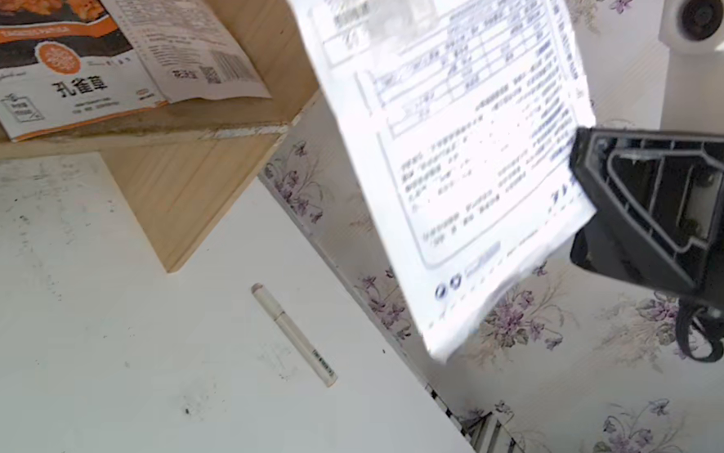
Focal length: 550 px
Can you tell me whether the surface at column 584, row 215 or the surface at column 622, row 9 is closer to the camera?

surface at column 584, row 215

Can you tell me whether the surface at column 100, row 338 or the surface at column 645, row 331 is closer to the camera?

surface at column 100, row 338

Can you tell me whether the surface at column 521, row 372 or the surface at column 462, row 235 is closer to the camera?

surface at column 462, row 235

